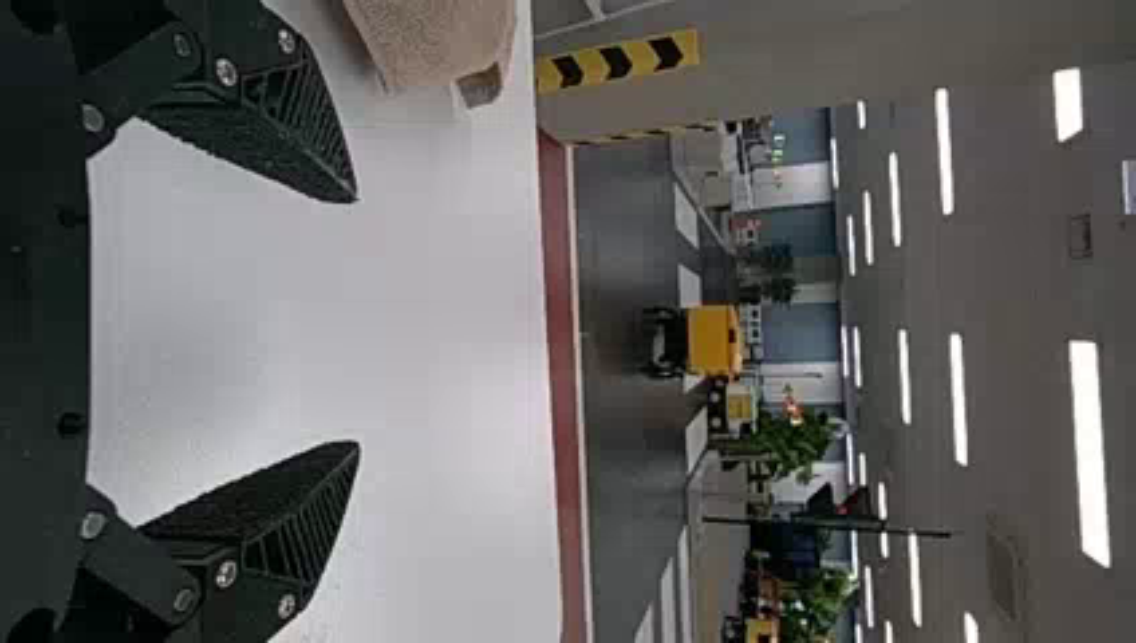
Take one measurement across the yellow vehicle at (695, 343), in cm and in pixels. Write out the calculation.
Actual span: about 52.5 cm
Edge pixels: (695, 309), (695, 373)
Apparent span = 373 - 309 = 64 px
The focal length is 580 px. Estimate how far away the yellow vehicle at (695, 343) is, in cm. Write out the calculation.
Distance = focal length * actual span / apparent span = 580 * 52.5 / 64 = 475.8 cm
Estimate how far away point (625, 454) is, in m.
4.079
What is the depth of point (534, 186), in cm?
54.6
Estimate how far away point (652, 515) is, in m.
4.759
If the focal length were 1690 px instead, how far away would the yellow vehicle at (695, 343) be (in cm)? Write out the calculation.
Distance = focal length * actual span / apparent span = 1690 * 52.5 / 64 = 1386.3 cm
